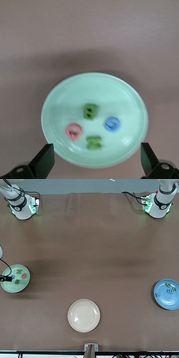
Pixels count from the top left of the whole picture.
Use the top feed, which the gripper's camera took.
Q1. How wide does the plate at (x=99, y=87) measure? A rough figure will do. Write numbers in words.
A1. Twenty centimetres

Q2. the depth at the plate at (x=99, y=87)? A rough figure will do. Write numbers in words.
A2. Twenty-eight centimetres

